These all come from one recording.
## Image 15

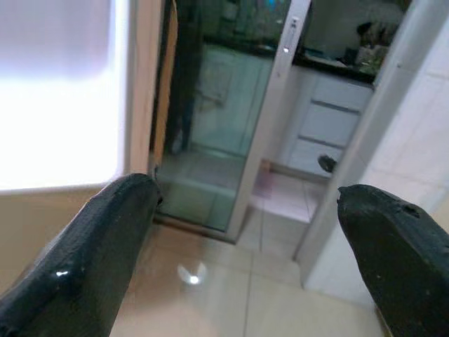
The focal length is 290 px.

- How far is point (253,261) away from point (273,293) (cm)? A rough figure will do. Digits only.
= 14
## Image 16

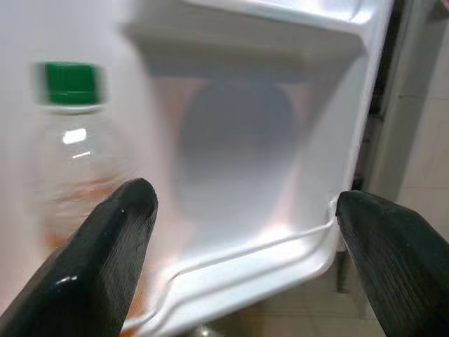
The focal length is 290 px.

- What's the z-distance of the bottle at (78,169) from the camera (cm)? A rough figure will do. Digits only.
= 16
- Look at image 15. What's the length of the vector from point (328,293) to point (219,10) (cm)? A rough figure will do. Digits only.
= 104
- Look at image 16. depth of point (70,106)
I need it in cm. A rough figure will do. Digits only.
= 15
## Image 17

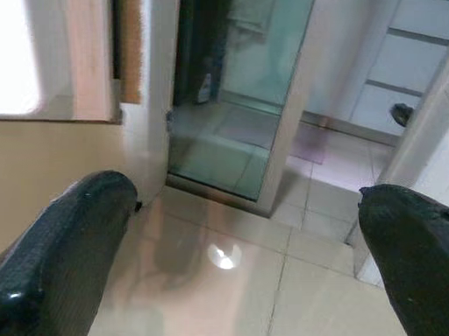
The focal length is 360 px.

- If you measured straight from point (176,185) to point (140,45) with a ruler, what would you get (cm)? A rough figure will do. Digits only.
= 89
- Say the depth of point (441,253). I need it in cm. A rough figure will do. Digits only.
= 7
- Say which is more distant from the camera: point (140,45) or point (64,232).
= point (140,45)
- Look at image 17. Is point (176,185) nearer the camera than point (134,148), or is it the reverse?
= point (134,148)
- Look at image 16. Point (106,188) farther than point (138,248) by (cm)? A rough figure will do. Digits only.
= 8
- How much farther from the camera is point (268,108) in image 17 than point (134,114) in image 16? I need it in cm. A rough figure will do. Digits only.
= 75
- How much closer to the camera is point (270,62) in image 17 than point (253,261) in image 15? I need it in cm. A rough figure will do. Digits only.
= 19
